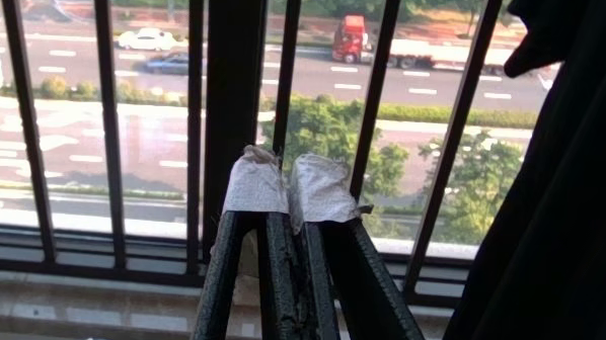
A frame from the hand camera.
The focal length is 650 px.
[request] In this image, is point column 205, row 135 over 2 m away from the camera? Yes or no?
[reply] No.
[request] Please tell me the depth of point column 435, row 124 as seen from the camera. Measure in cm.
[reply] 101.4 cm.
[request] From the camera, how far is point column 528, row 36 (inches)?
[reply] 23.1 in.
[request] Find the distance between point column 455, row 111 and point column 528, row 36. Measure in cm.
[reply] 39.5 cm.
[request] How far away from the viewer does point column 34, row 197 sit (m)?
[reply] 1.038 m.
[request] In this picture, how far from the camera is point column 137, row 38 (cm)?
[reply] 92.5 cm.
